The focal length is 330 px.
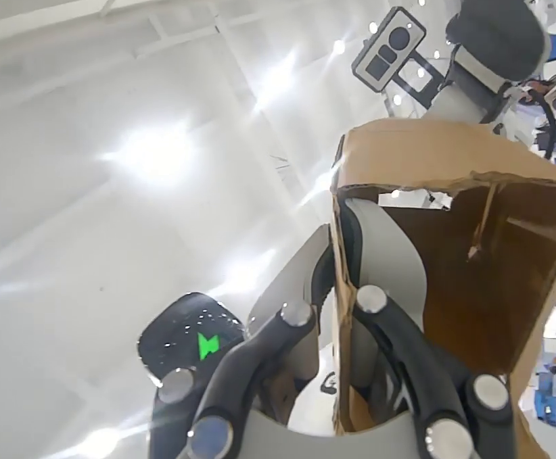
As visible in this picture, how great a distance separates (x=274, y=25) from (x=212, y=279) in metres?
3.560

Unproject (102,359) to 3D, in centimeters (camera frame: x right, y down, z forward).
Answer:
(-164.0, 123.4, 327.2)

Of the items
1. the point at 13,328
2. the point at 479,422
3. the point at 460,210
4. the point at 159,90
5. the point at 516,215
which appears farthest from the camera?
the point at 159,90

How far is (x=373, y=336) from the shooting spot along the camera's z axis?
0.080 meters

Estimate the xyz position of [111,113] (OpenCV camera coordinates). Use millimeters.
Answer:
(-1605, -1142, 3355)

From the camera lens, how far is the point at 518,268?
0.128 m

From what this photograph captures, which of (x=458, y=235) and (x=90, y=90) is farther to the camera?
(x=90, y=90)

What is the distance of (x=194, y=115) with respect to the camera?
3.821 meters

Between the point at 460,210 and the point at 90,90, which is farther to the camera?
the point at 90,90

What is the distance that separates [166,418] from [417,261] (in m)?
0.077

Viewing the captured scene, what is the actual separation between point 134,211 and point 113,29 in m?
1.841

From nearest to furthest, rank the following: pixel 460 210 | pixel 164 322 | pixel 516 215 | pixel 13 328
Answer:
1. pixel 516 215
2. pixel 460 210
3. pixel 164 322
4. pixel 13 328

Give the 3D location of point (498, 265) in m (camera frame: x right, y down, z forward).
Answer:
(0.108, 0.017, 0.143)

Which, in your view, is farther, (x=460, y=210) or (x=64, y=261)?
(x=64, y=261)

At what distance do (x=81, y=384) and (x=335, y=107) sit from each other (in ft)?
15.516

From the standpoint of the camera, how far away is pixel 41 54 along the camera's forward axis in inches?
117.79

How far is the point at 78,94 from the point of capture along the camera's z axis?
318.9 centimetres

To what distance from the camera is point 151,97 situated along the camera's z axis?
11.696 ft

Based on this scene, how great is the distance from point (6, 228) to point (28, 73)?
1.345m

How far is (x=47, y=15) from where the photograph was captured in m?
2.739

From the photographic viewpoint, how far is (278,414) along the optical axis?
0.271 feet

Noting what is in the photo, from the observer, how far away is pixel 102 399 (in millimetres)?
3259

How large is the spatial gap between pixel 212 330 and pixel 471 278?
0.483m
